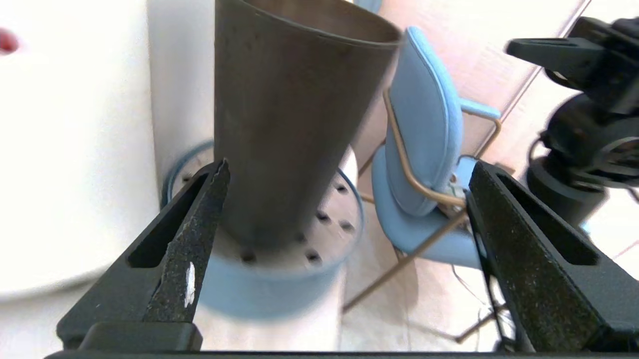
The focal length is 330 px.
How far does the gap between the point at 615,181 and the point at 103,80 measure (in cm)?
42.5

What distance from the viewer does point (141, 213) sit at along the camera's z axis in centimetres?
16.7

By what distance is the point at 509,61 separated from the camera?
1.043 m

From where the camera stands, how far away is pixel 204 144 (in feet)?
0.700

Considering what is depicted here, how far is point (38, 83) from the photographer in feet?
0.352

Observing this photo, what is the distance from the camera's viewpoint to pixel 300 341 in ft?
0.670

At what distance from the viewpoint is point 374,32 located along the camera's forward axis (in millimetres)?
154

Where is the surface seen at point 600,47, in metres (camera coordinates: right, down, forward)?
(0.240, -0.115, 0.279)

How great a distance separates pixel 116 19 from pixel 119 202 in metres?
0.082

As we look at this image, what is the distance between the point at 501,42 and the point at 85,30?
1.171 meters

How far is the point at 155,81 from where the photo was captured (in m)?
0.144

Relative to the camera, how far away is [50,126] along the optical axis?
117 mm

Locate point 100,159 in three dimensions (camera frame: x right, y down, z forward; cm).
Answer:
(-9.2, -0.9, 13.6)

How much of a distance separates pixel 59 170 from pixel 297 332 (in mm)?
156

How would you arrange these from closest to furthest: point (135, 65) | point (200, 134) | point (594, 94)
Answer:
point (135, 65)
point (200, 134)
point (594, 94)

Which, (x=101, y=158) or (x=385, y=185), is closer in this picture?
(x=101, y=158)

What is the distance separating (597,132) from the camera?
12.11 inches

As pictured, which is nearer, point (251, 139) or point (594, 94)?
point (251, 139)

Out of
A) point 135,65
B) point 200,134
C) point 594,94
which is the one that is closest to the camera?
point 135,65

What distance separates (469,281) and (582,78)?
119.2cm

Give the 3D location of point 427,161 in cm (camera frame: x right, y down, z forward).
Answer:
(22.0, -4.2, 67.2)

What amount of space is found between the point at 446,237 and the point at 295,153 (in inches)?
30.64
